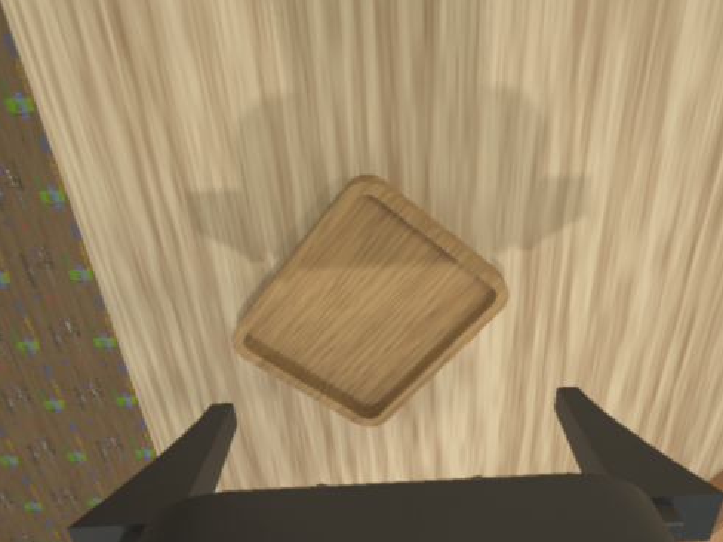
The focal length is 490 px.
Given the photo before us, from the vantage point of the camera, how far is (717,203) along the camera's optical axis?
204 millimetres

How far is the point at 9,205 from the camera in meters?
1.19

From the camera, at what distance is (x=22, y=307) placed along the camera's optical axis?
1.31 metres

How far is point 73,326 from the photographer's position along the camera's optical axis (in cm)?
133.3

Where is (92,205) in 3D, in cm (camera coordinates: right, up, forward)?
(-11.1, 2.8, 21.6)

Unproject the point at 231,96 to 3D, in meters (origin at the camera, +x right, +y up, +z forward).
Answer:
(-0.049, 0.067, 0.194)

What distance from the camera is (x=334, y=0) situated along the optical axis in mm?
178

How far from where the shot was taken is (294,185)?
0.684 ft

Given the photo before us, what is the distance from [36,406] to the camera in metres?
1.45

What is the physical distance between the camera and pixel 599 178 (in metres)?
0.20
